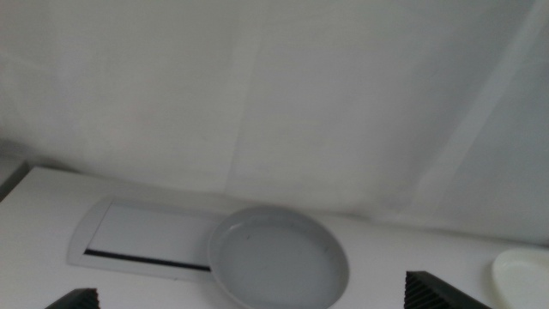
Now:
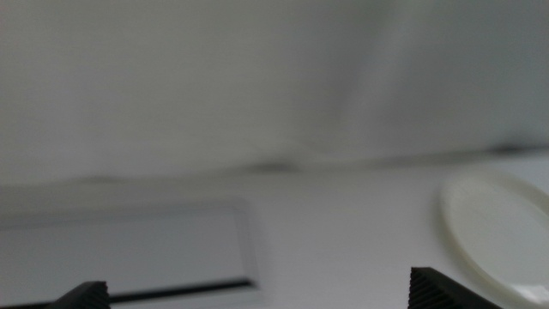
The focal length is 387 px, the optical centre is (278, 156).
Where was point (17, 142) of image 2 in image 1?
[200, 127]
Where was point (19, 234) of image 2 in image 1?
[170, 197]
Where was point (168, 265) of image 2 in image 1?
[275, 245]
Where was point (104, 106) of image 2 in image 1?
[268, 113]
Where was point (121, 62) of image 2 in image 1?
[293, 84]
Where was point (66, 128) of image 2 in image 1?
[236, 124]
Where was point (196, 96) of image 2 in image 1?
[330, 120]
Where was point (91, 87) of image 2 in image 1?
[266, 98]
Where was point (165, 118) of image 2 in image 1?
[303, 132]
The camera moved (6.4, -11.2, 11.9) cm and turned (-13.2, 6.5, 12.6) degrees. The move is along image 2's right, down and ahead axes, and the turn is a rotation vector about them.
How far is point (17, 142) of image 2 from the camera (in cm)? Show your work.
Same point in image 1: (200, 127)
Lens distortion: small
Corrected for the turn = (200, 127) rotated by (13.2, -6.5, -12.6) degrees = (134, 57)
Disparity in x = 134 − 17 = 117 px
Pixels from centre = 134 − 278 = -144 px
Depth = (focal length × move right − pixels from centre × move ahead) / disparity = (387 × 6.4 − (-144) × 11.9) / 117 = (2476.8 − (-1713.6)) / 117 = 4190.4 / 117 = 35.8 cm
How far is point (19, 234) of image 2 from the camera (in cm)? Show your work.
Same point in image 1: (170, 197)
Lens distortion: small
Corrected for the turn = (170, 197) rotated by (13.2, -6.5, -12.6) degrees = (124, 136)
Disparity in x = 124 − 19 = 105 px
Pixels from centre = 124 − 278 = -154 px
Depth = (focal length × move right − pixels from centre × move ahead) / disparity = (387 × 6.4 − (-154) × 11.9) / 105 = (2476.8 − (-1832.6)) / 105 = 4309.4 / 105 = 41.0 cm
